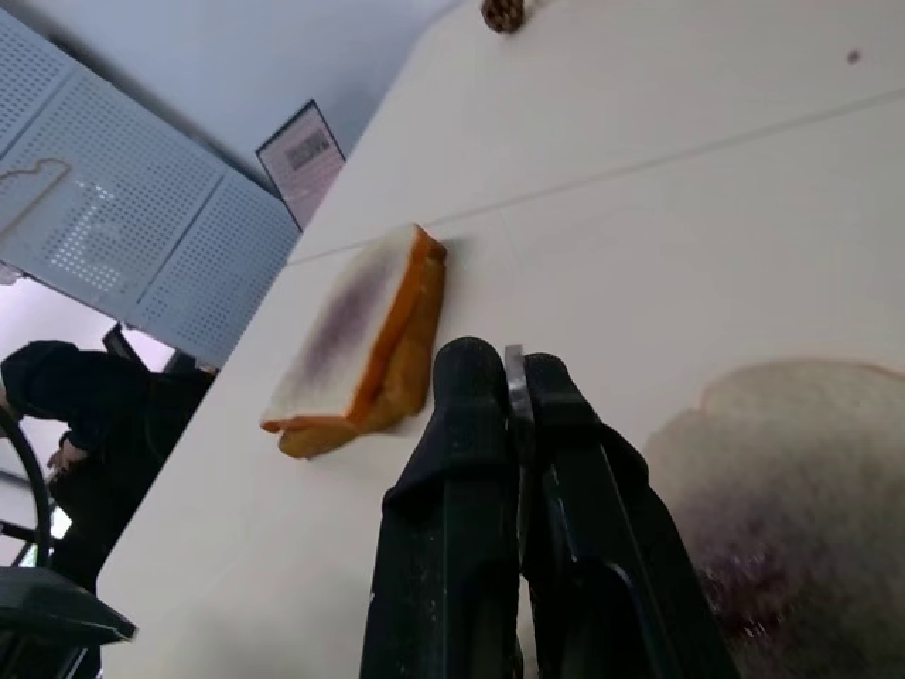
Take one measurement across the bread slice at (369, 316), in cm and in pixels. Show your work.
Physical size ≈ 12.9 cm
Opposite edges: (309, 427), (418, 228)
Size in pixels = √((418 - 309)² + (427 - 228)²) = 227 px
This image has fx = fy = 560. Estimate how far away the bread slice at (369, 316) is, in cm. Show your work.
Distance from the camera = focal length × physical size / size in pixels = 560 × 12.9 / 227 = 31.8 cm
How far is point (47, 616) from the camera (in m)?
0.151
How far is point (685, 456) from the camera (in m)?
0.150
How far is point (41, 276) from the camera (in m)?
1.295
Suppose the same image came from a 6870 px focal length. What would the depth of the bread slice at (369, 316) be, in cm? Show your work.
Distance from the camera = focal length × physical size / size in pixels = 6870 × 12.9 / 227 = 390.4 cm
